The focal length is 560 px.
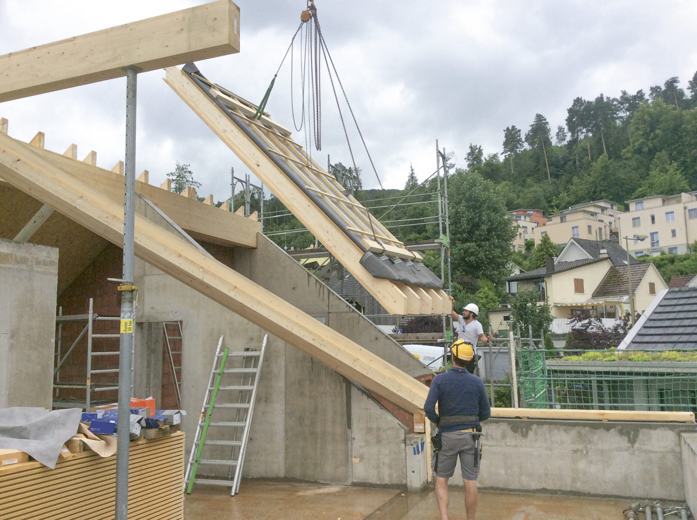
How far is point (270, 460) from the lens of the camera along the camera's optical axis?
7465 millimetres

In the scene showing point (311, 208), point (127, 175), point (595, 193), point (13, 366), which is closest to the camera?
point (127, 175)

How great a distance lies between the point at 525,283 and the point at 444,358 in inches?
1334

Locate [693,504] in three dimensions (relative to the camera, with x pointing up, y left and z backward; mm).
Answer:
(-2256, -3179, -5152)

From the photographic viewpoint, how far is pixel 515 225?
44938mm

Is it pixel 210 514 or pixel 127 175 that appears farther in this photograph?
pixel 210 514

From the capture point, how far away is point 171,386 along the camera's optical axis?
29.6 feet

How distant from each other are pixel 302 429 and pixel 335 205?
3.01m

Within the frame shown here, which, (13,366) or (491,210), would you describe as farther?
(491,210)

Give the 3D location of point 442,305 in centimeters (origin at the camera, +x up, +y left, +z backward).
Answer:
(-62, -128, -760)

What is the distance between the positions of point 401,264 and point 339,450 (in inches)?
98.3

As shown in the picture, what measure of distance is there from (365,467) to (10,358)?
4.12 metres

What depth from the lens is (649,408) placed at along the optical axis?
21.5ft

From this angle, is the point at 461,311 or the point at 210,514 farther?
the point at 461,311

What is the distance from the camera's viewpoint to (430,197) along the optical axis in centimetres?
4453

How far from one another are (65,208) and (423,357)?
12.1m

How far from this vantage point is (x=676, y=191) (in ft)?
202

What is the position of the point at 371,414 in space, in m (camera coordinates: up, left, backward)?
(-1.94, -0.29, -7.00)

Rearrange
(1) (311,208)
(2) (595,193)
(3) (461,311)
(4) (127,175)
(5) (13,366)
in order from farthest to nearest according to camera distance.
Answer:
(2) (595,193) > (3) (461,311) > (1) (311,208) > (5) (13,366) > (4) (127,175)

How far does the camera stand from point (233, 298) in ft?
19.9

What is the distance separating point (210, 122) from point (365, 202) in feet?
7.89

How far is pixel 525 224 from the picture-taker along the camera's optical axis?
6725 cm

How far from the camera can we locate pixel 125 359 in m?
3.66
